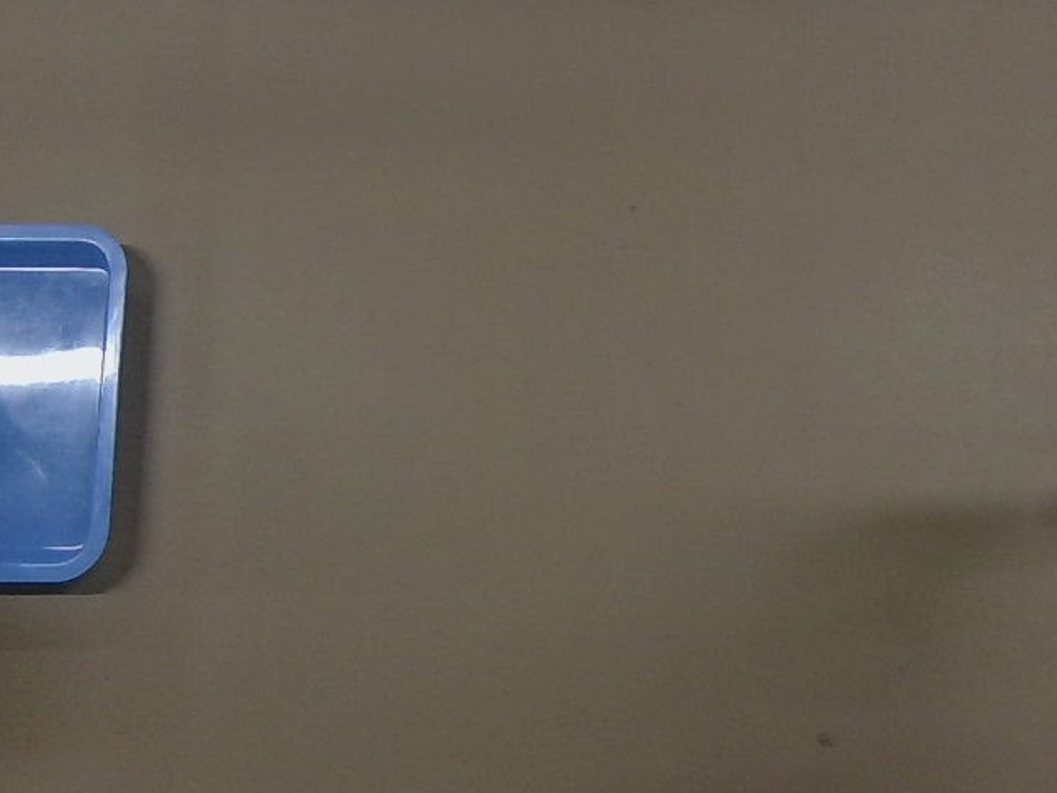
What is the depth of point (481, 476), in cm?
88.0
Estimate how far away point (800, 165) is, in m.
0.921
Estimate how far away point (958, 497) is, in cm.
88.1
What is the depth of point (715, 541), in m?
0.870
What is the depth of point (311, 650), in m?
0.854
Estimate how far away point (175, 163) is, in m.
0.901
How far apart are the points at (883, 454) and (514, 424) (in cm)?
28.8
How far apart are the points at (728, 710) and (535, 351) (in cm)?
31.1
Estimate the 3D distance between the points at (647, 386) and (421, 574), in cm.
22.5
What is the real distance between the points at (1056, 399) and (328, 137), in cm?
61.6
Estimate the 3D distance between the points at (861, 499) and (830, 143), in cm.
28.9
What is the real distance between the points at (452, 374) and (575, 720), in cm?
28.0
